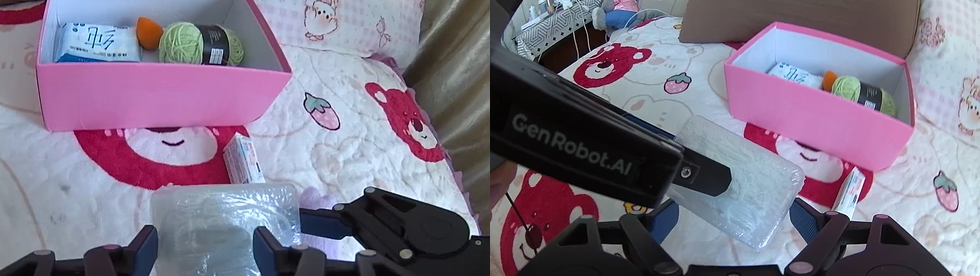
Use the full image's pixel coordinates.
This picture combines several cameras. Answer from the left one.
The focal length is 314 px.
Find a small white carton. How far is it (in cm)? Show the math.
Position in the image: (244, 159)
Endpoints: (225, 165), (257, 155)
Apparent span = sqrt((257 - 225)**2 + (165 - 155)**2) = 34 px
Physical span ~ 4.1 cm
Distance from the camera = focal length * physical span / apparent span = 314 * 4.1 / 34 = 37.9 cm
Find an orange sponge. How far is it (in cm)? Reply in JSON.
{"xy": [147, 32], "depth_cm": 42.9}
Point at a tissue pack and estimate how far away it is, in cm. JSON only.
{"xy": [97, 44], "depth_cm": 39.8}
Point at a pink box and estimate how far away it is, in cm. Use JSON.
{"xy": [159, 99], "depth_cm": 33.5}
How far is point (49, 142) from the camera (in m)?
0.326
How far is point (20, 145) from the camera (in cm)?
31.0
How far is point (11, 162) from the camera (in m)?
0.297
